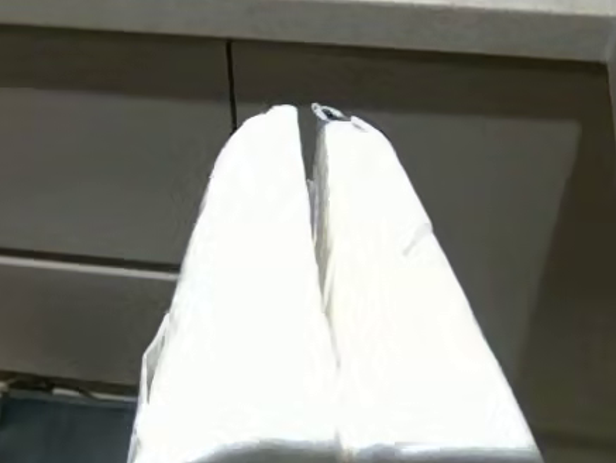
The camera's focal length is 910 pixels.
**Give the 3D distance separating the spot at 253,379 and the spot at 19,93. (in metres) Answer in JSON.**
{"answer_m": 0.573}

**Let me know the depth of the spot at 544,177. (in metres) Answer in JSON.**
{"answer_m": 0.648}

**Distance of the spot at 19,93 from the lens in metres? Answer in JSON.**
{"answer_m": 0.613}

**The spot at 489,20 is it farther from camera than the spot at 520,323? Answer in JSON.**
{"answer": false}

